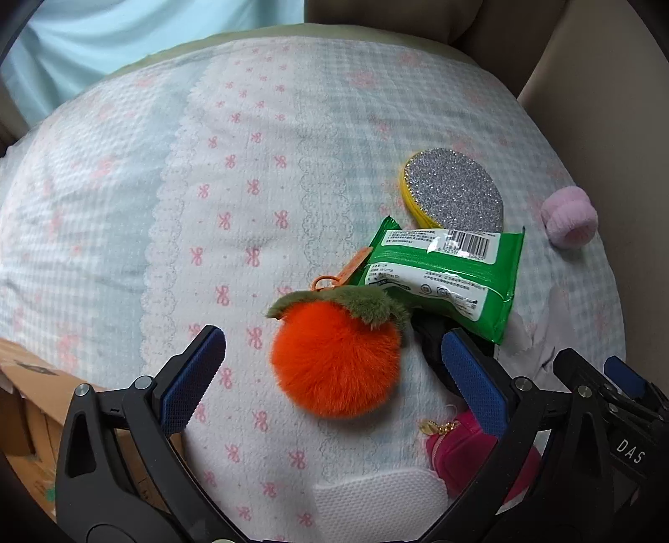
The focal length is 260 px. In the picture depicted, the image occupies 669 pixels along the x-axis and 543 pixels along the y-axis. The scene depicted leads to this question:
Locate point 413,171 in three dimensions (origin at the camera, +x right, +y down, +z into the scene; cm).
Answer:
(6.8, -7.5, 20.7)

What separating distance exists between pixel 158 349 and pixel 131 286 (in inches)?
2.31

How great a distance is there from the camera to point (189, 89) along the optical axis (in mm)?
262

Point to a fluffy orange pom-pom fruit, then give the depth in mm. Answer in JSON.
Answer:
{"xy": [336, 359], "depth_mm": 127}

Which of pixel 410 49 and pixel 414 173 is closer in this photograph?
pixel 414 173

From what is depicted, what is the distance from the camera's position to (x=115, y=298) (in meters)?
0.153

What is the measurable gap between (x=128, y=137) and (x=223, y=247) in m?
0.234

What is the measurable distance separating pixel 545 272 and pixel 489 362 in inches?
7.97

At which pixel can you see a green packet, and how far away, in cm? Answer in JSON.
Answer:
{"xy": [443, 275], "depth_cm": 14.1}

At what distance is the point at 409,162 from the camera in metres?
0.210

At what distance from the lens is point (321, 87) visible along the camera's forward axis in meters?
0.267

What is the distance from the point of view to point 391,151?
23.3 centimetres

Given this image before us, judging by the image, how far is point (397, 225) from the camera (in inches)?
7.88

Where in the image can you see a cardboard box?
(25, 422)

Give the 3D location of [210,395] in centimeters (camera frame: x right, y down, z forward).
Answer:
(-8.4, 9.4, 14.2)

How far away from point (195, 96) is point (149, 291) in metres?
0.263

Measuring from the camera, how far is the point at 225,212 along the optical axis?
0.195 metres

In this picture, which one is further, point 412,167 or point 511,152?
point 511,152

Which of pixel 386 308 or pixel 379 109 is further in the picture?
pixel 379 109

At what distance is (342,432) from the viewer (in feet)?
0.468
